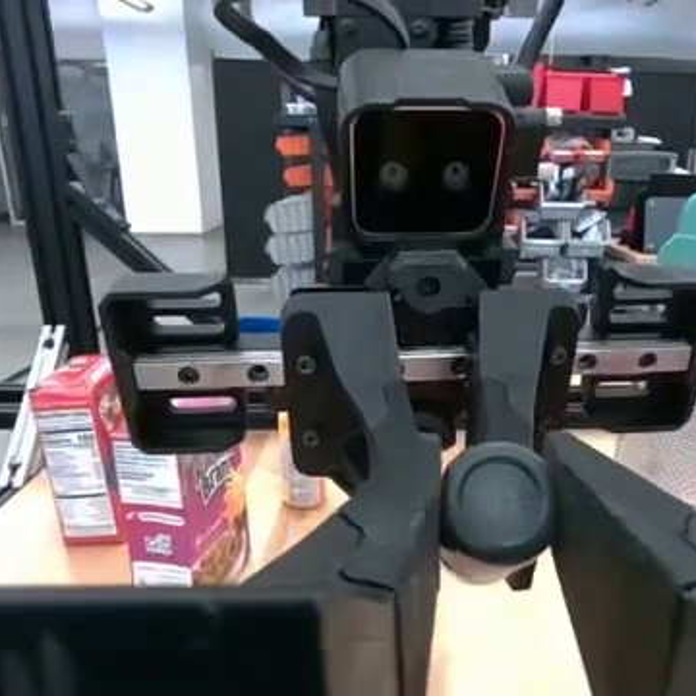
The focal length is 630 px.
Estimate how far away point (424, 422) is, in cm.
19.8
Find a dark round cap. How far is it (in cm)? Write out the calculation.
Location: (495, 482)
Opposite edges: (496, 443), (496, 563)
Span in the image = 563 - 443 = 120 px
Actual span ≈ 1.8 cm
Distance = focal length × actual span / span in the image = 630 × 1.8 / 120 = 9.4 cm
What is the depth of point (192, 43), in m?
4.688
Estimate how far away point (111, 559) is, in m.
0.430
